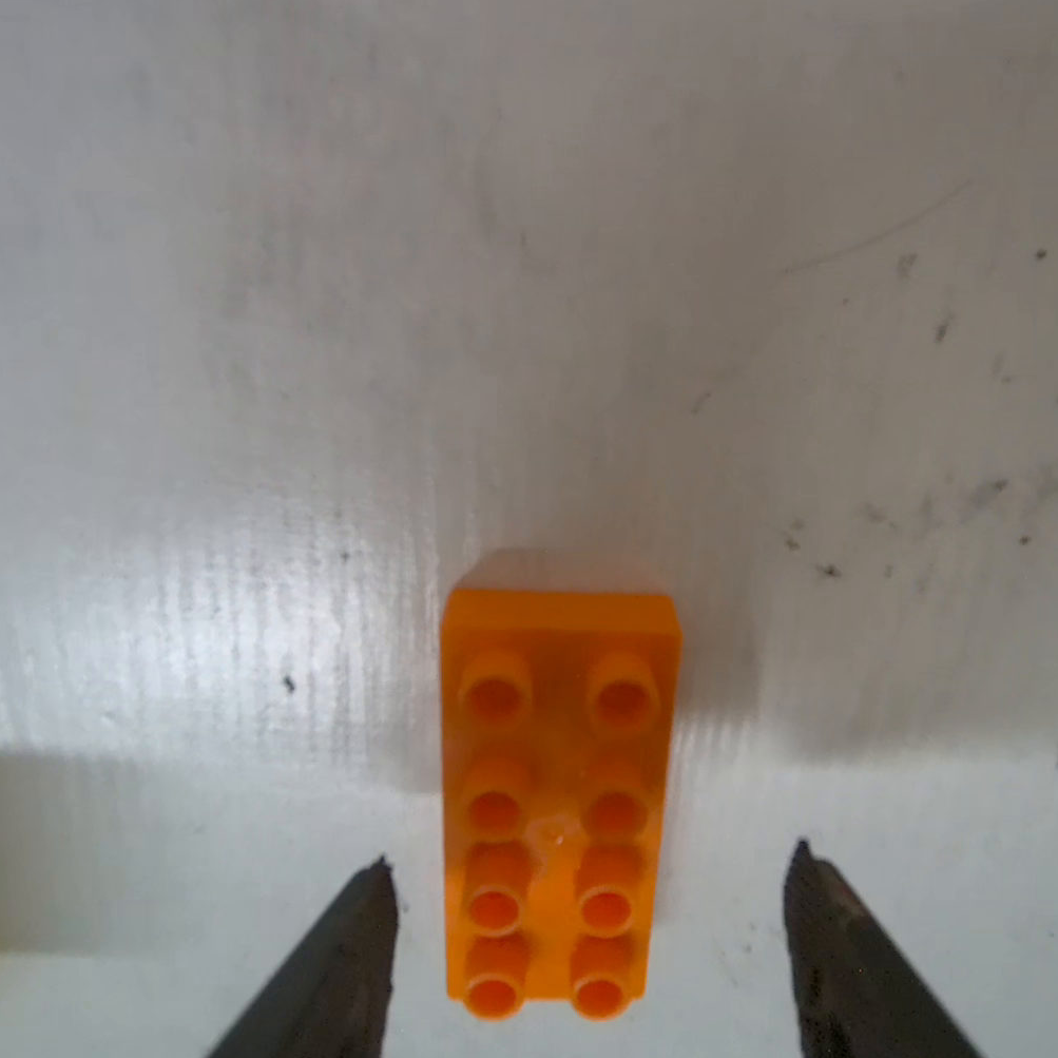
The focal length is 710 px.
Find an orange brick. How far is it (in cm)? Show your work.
Position in the image: (560, 667)
Edge pixels: (444, 804), (664, 804)
Span in pixels = 664 - 444 = 220 px
Real span: about 2.9 cm
Distance = focal length * real span / span in pixels = 710 * 2.9 / 220 = 9.4 cm
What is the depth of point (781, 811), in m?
0.12
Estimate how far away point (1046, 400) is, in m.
0.10
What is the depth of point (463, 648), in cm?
9.0
